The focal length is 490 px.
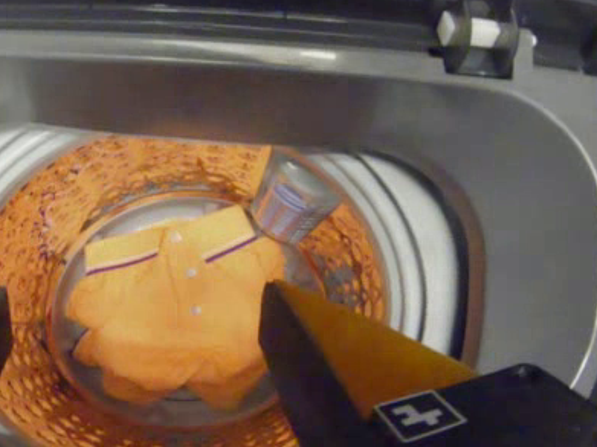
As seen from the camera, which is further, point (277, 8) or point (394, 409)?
point (277, 8)

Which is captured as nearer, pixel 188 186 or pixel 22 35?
pixel 22 35

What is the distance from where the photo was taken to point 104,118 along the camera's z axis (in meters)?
0.182

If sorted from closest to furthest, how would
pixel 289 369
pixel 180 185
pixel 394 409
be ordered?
pixel 394 409 → pixel 289 369 → pixel 180 185

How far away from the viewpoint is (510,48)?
155 mm

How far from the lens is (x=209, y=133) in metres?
0.194

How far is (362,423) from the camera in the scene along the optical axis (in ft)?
0.308

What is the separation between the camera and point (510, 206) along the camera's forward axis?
0.193m

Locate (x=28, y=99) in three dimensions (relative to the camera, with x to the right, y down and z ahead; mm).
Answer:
(-107, -54, 169)

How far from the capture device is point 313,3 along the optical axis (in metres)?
0.149

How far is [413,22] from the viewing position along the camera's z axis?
0.519ft

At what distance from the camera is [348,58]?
0.504 feet

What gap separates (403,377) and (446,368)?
0.012 meters

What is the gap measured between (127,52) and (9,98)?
6.7 centimetres

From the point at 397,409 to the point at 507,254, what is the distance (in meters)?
0.127

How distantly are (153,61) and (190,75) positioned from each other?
0.014 m

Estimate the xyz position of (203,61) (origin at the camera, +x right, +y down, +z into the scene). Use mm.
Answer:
(-29, -59, 147)

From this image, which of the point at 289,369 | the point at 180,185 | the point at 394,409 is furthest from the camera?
the point at 180,185

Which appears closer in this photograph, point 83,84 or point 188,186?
point 83,84

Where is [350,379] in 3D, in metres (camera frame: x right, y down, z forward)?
(0.015, 0.042, 0.110)

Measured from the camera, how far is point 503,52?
0.158 metres

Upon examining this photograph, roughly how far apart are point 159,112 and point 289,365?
0.381 ft

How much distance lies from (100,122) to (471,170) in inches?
6.22
